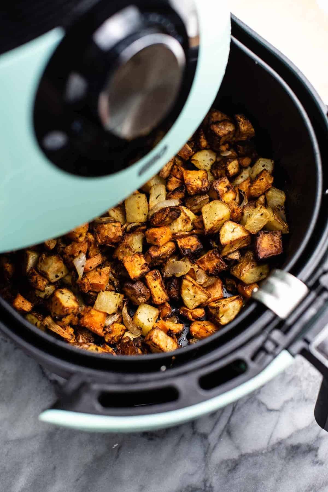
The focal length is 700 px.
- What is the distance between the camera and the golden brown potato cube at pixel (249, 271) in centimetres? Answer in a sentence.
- It's roughly 47.0 centimetres from the lens.
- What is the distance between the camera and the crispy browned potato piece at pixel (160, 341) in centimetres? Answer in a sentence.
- It's roughly 44.2 centimetres from the lens.
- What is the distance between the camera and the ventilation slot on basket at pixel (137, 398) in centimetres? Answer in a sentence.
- It's roughly 40.9 centimetres from the lens.
